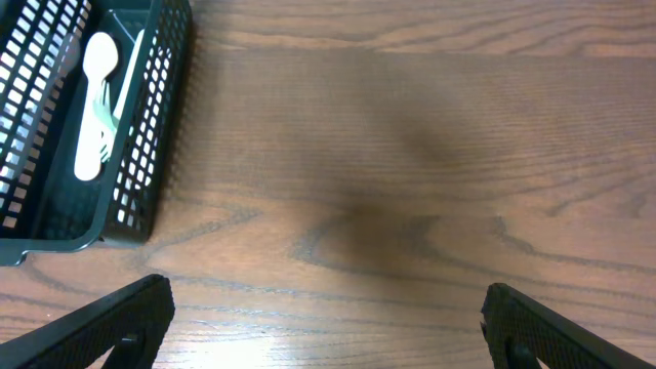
<question>lateral offset of the black basket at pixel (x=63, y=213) from the gripper fingers?</question>
<answer>0.231 m to the left</answer>
<question>I need to center on the white spoon at pixel (x=100, y=54). Shift left or right?</question>
<answer>left</answer>
<question>Would the hand remain short of the black basket following a 0.08 m forward move along its axis?</question>
<answer>yes</answer>
<question>If the end effector travels 0.12 m straight along where it's pointed, does it stop short of the white spoon at pixel (x=100, y=54)?</question>
<answer>yes</answer>
<question>What vertical offset, in the gripper frame, lies between the white spoon at pixel (x=100, y=54) and the gripper's approach axis?</question>
<answer>0.051 m up</answer>
